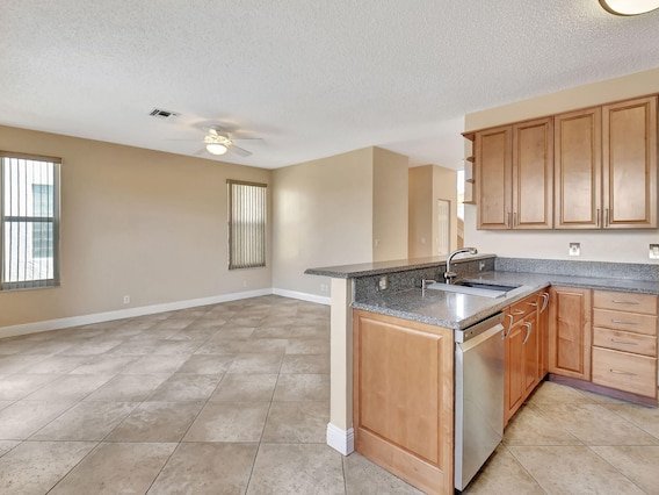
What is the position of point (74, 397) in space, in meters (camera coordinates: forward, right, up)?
(2.61, -2.12, -1.25)

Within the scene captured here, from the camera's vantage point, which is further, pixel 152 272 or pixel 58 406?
pixel 152 272

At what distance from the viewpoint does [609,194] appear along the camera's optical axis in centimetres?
301

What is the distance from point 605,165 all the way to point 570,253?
0.88 meters

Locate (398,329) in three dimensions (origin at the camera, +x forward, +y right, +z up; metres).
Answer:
(1.80, 0.37, -0.45)

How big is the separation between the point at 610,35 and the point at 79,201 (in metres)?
6.18

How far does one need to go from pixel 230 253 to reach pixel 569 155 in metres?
5.53

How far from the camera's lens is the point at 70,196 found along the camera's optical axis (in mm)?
4543

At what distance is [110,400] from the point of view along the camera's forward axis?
259cm

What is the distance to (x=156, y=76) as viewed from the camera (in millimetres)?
2877

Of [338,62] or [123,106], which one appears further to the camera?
[123,106]

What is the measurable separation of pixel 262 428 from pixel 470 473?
52.0 inches

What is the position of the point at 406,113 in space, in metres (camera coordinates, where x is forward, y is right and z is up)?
(3.92, 0.91, 1.60)

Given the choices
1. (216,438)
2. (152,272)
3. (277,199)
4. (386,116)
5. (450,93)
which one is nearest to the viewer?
(216,438)

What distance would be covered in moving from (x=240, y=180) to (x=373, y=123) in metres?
3.40

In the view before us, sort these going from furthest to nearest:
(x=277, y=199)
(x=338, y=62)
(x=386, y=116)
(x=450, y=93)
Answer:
(x=277, y=199) > (x=386, y=116) > (x=450, y=93) > (x=338, y=62)

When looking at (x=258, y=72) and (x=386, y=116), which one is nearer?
(x=258, y=72)

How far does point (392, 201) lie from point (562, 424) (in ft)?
13.7

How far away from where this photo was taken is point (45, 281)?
4.37 m

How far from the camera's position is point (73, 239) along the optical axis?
4.58 metres

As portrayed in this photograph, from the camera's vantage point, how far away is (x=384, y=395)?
6.11 feet

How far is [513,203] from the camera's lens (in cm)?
351

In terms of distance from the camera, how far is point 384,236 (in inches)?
226
